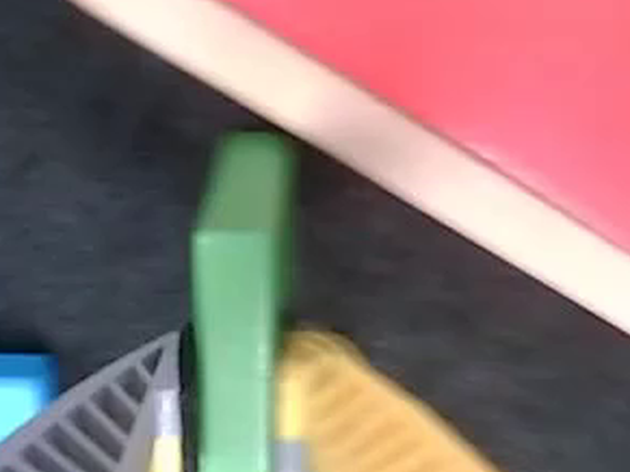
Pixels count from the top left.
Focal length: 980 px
As the crow flies, pixel (609, 427) to the wooden tray at (486, 200) is 1.7 inches.
In camera coordinates, pixel (169, 470) has a depth of 4.5 inches.
Measured in 3D, the distance from pixel (570, 330) to pixel (169, 470) is 2.4 inches.
Relative to the camera, the wooden tray at (486, 200) sits at a depth of 5.2 inches.
Comparing pixel (141, 228) with pixel (100, 438), the nearer to the camera is pixel (100, 438).
Depth comparison of pixel (371, 395) and pixel (609, 427): the farther is pixel (609, 427).
